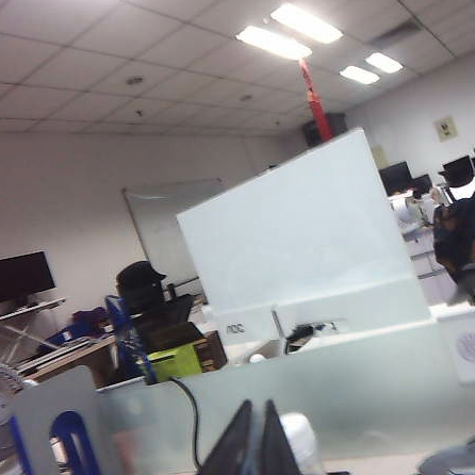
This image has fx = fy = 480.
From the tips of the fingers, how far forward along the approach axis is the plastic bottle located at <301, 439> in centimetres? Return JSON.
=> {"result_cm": 16.3}
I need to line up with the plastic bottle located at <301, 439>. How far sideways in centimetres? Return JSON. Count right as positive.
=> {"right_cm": 0.5}
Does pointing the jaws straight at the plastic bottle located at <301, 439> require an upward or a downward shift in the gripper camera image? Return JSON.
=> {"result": "down"}
